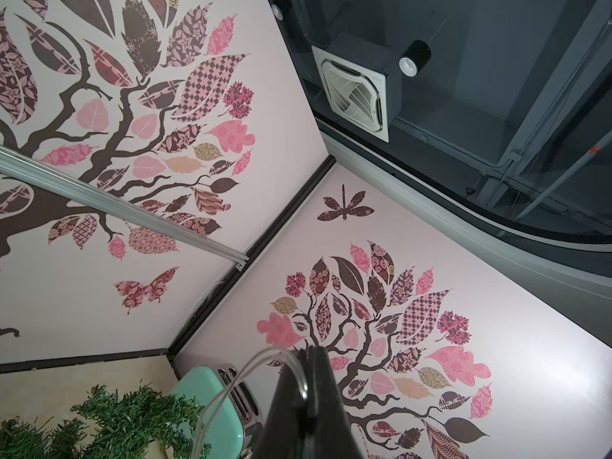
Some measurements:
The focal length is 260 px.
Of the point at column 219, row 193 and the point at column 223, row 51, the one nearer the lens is the point at column 223, row 51.
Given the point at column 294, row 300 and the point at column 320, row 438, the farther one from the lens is the point at column 294, row 300.
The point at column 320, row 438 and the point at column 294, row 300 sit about 913mm from each other.
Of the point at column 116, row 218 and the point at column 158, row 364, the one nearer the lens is the point at column 116, row 218.
